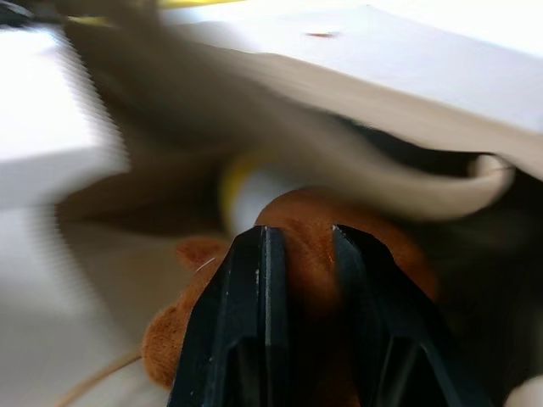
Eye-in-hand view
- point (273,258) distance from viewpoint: 77 millimetres
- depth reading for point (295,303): 78 millimetres
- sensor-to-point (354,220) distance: 101 millimetres
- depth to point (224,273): 73 millimetres
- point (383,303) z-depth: 63 millimetres
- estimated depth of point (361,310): 69 millimetres
